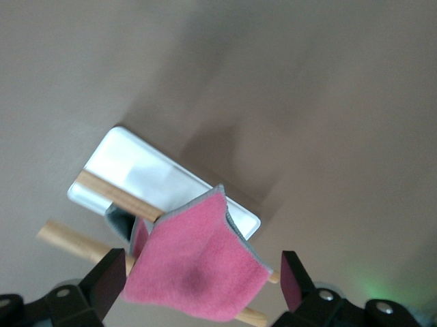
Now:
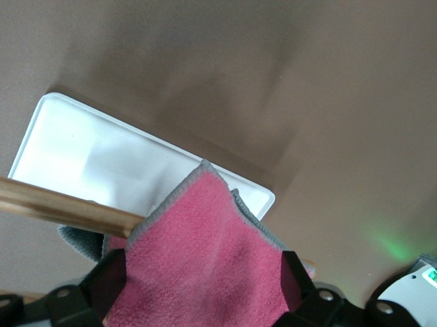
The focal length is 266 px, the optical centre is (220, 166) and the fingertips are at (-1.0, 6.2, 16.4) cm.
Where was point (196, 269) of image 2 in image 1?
[191, 249]
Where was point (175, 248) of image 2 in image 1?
[185, 233]
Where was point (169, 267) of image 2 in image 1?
[177, 242]
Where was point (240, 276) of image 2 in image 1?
[219, 264]
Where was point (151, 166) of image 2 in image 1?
[172, 185]
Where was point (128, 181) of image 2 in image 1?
[153, 191]
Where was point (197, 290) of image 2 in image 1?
[189, 263]
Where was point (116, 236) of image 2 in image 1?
[145, 219]
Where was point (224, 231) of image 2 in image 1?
[214, 231]
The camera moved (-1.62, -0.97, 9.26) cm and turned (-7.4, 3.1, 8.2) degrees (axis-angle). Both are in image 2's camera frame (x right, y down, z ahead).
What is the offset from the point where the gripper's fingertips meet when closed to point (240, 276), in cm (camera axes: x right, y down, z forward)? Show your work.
In image 1: (219, 264)
Lens distortion: small
Without the rotation = (219, 264) rotated by (7.4, -3.1, -8.2) degrees = (216, 227)
Disparity in y = 227 − 276 = -49 px
Pixels from centre = 227 − 166 = 61 px
Depth = (focal length × move down − pixels from centre × move ahead) / disparity = (266 × (-0.97) − 61 × 9.26) / (-49) = (-258.02 − 564.86) / (-49) = -822.88 / (-49) = 16.8 cm
Right of the camera = (x − centre x) × depth / focal length = (240 − 220) × 16.8 / 266 = 1.3 cm
Down from the camera = (y − centre y) × depth / focal length = (276 − 166) × 16.8 / 266 = 6.9 cm
From the fingertips = (right, down, depth) − fingertips = (1.3, 6.9, 16.8) − (-1.0, 6.2, 16.4) = (2.3, 0.7, 0.4) cm
Would closing now pinch that exact spot? maybe
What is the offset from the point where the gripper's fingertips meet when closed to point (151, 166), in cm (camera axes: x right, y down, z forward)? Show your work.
In image 1: (172, 185)
Lens distortion: small
Without the rotation = (172, 185) rotated by (7.4, -3.1, -8.2) degrees = (158, 158)
Disparity in y = 158 − 166 = -8 px, too small to triangulate
Depth by eye ≈ 24.0 cm
Right of the camera = (x − centre x) × depth / focal length = (151 − 220) × 24.0 / 266 = -6.2 cm
Down from the camera = (y − centre y) × depth / focal length = (166 − 166) × 24.0 / 266 = 0.0 cm
From the fingertips = (right, down, depth) − fingertips = (-6.2, 0.0, 24.0) − (-1.0, 6.2, 16.4) = (-5.2, -6.2, 7.6) cm
Would closing now pinch that exact spot? no
